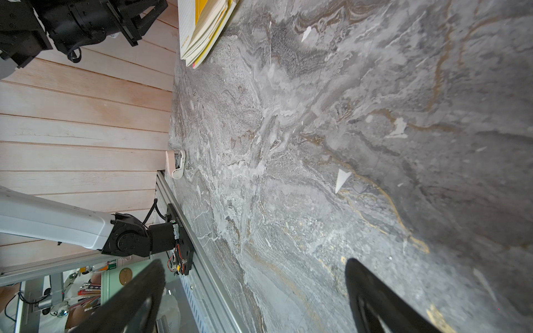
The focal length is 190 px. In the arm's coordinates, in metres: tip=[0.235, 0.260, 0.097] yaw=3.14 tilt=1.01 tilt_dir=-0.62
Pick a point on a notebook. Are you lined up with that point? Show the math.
Notebook: at (201, 26)
Where the gripper would land if it went straight down: (343, 236)
Gap right in the image ≈ -0.209 m
Gap up in the image ≈ 0.270 m
Image right, in the arm's axes = (cos(yaw), sin(yaw)) = (cos(3.14), sin(3.14)) = (-1.000, 0.002)
Image up, in the arm's axes = (-sin(yaw), cos(yaw)) = (-0.002, -1.000)
Move = gap right × image right + gap up × image up = -0.209 × (-1.000, 0.002) + 0.270 × (-0.002, -1.000) = (0.208, -0.270) m
New position = tip + move = (0.235, 0.260) + (0.208, -0.270) = (0.443, -0.010) m
Distance to move = √(0.208² + (-0.270)²) = 0.341 m
Lined up (within 0.02 m)? 0.341 ≥ 0.02, so no
